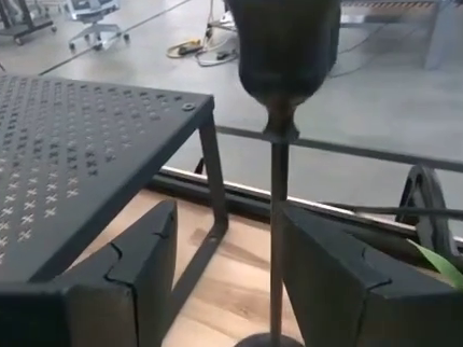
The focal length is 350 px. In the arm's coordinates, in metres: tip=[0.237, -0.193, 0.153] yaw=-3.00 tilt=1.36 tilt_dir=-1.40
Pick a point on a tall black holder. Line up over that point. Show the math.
Tall black holder: pixel (282, 2)
Spot straight below the gripper: (235, 285)
Gap right in the picture ~ 0.019 m
Gap up in the picture ~ 0.004 m
Picture right, in the arm's axes = (cos(yaw), sin(yaw)) = (cos(-3.00), sin(-3.00)) = (-0.990, -0.141)
Picture up, in the arm's axes = (-sin(yaw), cos(yaw)) = (0.141, -0.990)
Move = gap right * picture right + gap up * picture up = 0.019 * (-0.990, -0.141) + 0.004 * (0.141, -0.990) = (-0.018, -0.007) m
Target = tip + move = (0.237, -0.193) + (-0.018, -0.007) = (0.219, -0.200) m
Distance to move = sqrt((-0.018)**2 + (-0.007)**2) = 0.019 m
Already lined up (within 0.02 m)? 0.019 < 0.02, so yes
